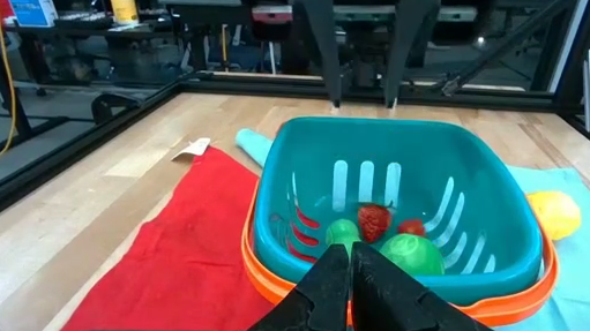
The horizontal offset in the image from the tool tip to the basket at (300, 247) is 0.023 meters to the left.
To be level with the basket at (300, 247), the gripper must still advance 0.189 meters.
